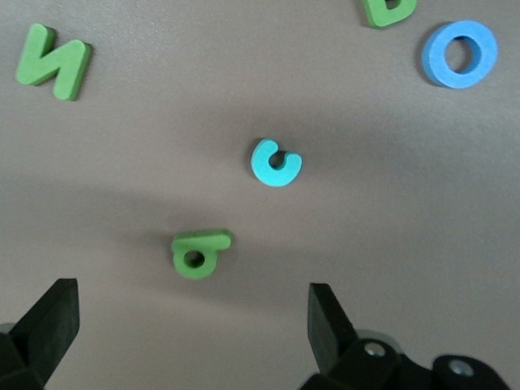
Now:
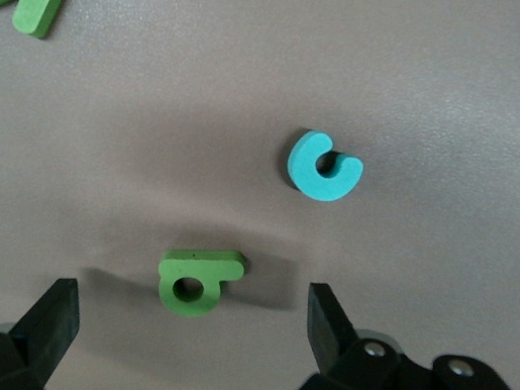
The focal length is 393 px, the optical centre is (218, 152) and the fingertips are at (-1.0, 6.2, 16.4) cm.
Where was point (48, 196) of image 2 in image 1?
[90, 206]
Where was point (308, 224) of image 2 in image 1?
[271, 204]
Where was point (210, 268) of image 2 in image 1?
[207, 242]
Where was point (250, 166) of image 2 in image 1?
[226, 168]
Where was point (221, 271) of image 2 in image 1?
[215, 243]
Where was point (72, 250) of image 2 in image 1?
[111, 239]
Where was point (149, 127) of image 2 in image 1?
[153, 150]
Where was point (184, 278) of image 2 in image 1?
[190, 251]
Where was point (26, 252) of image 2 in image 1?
[79, 245]
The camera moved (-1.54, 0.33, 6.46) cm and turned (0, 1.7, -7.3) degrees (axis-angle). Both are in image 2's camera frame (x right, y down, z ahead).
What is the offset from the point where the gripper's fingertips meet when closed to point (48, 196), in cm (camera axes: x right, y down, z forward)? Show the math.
Same point in image 1: (90, 206)
Lens distortion: small
Corrected for the turn = (90, 206) rotated by (0, -1.7, 7.3) degrees = (71, 189)
Disparity in x = 71 − 48 = 23 px
Pixels from centre = 71 − 218 = -147 px
Depth = (focal length × move right − pixels from centre × move ahead) / disparity = (393 × (-1.54) − (-147) × 6.46) / 23 = (-605.22 − (-949.62)) / 23 = 344.4 / 23 = 15.0 cm
Right of the camera = (x − centre x) × depth / focal length = (48 − 218) × 15.0 / 393 = -6.5 cm
Down from the camera = (y − centre y) × depth / focal length = (196 − 152) × 15.0 / 393 = 1.7 cm
Offset = (right, down, depth) − fingertips = (-6.5, 1.7, 15.0) − (-1.0, 6.2, 16.4) = (-5.5, -4.5, -1.4) cm
If I closed now, would that point be between the fingertips? no
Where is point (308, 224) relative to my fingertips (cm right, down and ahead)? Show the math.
Same point in image 1: (271, 204)
Lens distortion: small
Corrected for the turn = (271, 204) rotated by (0, -1.7, 7.3) degrees = (252, 209)
Disparity in x = 252 − 308 = -56 px
Pixels from centre = 252 − 218 = 34 px
Depth = (focal length × move right − pixels from centre × move ahead) / disparity = (393 × (-1.54) − 34 × 6.46) / (-56) = (-605.22 − 219.64) / (-56) = -824.86 / (-56) = 14.7 cm
Right of the camera = (x − centre x) × depth / focal length = (308 − 218) × 14.7 / 393 = 3.4 cm
Down from the camera = (y − centre y) × depth / focal length = (224 − 152) × 14.7 / 393 = 2.7 cm
Offset = (right, down, depth) − fingertips = (3.4, 2.7, 14.7) − (-1.0, 6.2, 16.4) = (4.4, -3.5, -1.7) cm
If I closed now, would that point be between the fingertips? no
